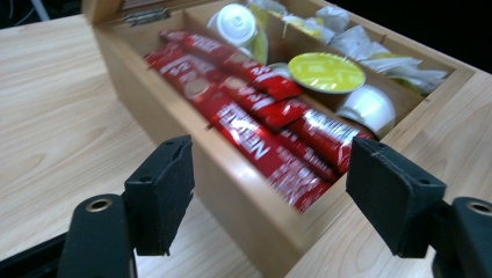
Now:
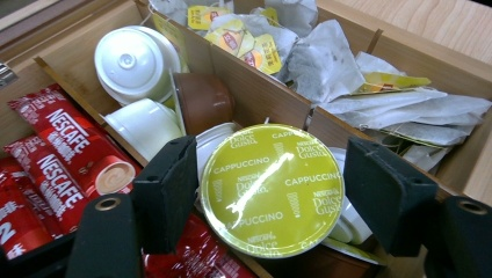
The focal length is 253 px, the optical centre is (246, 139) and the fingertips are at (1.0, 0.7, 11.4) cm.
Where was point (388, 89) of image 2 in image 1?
[389, 58]
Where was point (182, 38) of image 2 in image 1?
[266, 20]
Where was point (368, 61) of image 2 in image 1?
[378, 48]
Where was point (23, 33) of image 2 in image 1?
out of view
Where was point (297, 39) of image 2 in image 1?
[335, 36]
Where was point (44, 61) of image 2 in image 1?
[186, 14]
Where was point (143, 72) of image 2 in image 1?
[243, 29]
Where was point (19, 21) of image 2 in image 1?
out of view
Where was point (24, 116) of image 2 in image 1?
[172, 37]
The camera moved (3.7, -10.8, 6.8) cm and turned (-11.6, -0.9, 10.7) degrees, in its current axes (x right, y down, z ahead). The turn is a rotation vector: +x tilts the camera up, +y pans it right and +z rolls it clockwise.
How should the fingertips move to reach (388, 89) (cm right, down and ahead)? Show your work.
In image 1: (389, 58)
Lens distortion: small
Without the rotation = (389, 58) rotated by (11.6, 0.9, -10.7) degrees = (385, -34)
Disparity in y = -34 - 89 = -123 px
Pixels from centre = -34 - 139 = -173 px
Depth = (focal length · move down - pixels from centre · move ahead) / disparity = (253 · (-10.8) - (-173) · 6.8) / (-123) = (-2732.4 - (-1176.4)) / (-123) = -1556 / (-123) = 12.7 cm
Right of the camera = (x - centre x) · depth / focal length = (388 - 246) · 12.7 / 253 = 7.1 cm
Down from the camera = (y - centre y) · depth / focal length = (89 - 139) · 12.7 / 253 = -2.5 cm
From the fingertips = (right, down, depth) - fingertips = (7.1, -2.5, 12.7) - (1.0, 0.7, 11.4) = (6.1, -3.2, 1.3) cm
Between the fingers? no
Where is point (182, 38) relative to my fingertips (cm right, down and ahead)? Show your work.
In image 1: (266, 20)
Lens distortion: small
Without the rotation = (266, 20) rotated by (11.6, 0.9, -10.7) degrees = (242, -52)
Disparity in y = -52 - 38 = -90 px
Pixels from centre = -52 - 139 = -191 px
Depth = (focal length · move down - pixels from centre · move ahead) / disparity = (253 · (-10.8) - (-191) · 6.8) / (-90) = (-2732.4 - (-1298.8)) / (-90) = -1433.6 / (-90) = 15.9 cm
Right of the camera = (x - centre x) · depth / focal length = (182 - 246) · 15.9 / 253 = -4.0 cm
Down from the camera = (y - centre y) · depth / focal length = (38 - 139) · 15.9 / 253 = -6.3 cm
From the fingertips = (right, down, depth) - fingertips = (-4.0, -6.3, 15.9) - (1.0, 0.7, 11.4) = (-5.0, -7.0, 4.5) cm
Between the fingers? no
